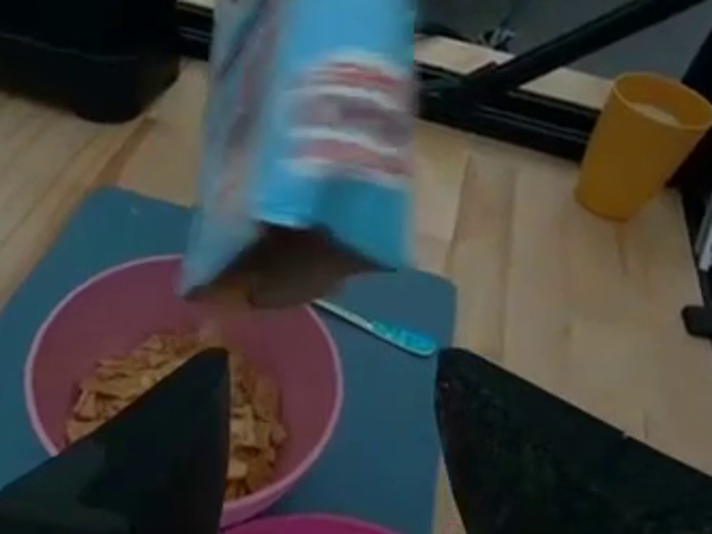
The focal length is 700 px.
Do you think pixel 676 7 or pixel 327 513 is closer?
pixel 327 513

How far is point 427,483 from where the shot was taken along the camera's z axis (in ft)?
1.309

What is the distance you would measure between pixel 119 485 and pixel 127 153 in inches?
21.25

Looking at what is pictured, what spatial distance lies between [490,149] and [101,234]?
0.372m

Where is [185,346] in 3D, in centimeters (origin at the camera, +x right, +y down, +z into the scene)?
(-9.8, 4.6, 39.1)

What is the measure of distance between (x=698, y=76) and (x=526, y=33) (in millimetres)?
2393

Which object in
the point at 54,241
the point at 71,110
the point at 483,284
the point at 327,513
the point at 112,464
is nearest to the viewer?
the point at 112,464

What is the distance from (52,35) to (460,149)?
0.372 metres

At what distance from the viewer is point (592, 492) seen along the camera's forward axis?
0.067 m

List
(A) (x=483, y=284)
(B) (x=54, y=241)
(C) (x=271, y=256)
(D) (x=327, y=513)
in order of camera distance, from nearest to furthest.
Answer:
(C) (x=271, y=256)
(D) (x=327, y=513)
(B) (x=54, y=241)
(A) (x=483, y=284)

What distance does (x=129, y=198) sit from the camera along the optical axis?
519 millimetres

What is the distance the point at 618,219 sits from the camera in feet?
2.063

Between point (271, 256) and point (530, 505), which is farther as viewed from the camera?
point (271, 256)

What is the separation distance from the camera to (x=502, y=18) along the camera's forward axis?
277.7cm

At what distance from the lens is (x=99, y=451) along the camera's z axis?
6.8cm

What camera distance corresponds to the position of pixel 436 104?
2.238ft

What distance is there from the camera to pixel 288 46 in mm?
167

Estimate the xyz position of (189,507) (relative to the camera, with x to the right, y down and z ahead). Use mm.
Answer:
(-19, 27, 76)

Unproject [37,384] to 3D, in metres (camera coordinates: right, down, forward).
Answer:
(-0.153, 0.057, 0.318)

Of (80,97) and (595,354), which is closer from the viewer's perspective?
(595,354)

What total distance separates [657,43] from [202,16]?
2325mm

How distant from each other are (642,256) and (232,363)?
37.5 cm

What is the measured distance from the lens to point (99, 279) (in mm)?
362
